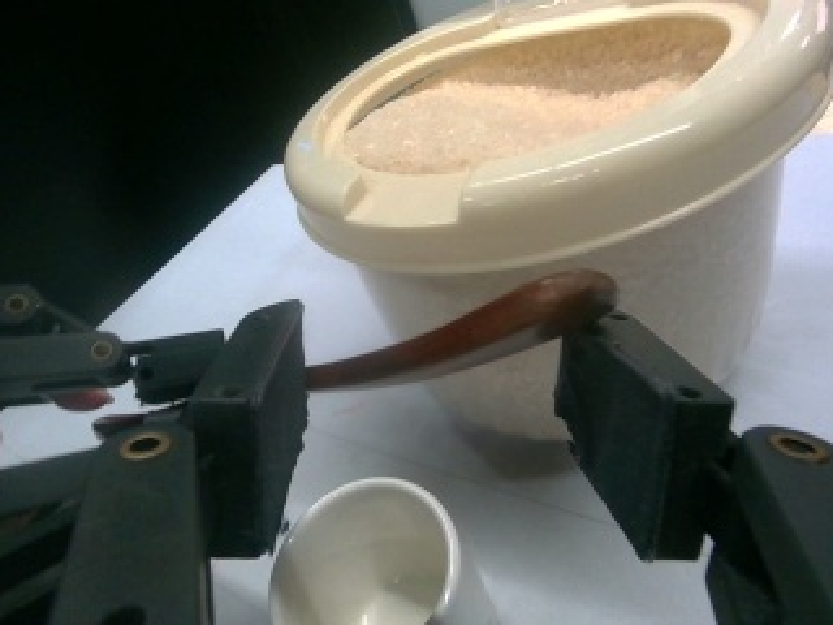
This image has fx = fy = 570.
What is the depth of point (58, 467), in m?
0.11
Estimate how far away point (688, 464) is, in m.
0.07
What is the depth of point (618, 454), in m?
0.09
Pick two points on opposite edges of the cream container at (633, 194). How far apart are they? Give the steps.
Real span ≈ 16.7 cm
Edges: (292, 190), (779, 190)
Apparent span = 779 − 292 = 487 px
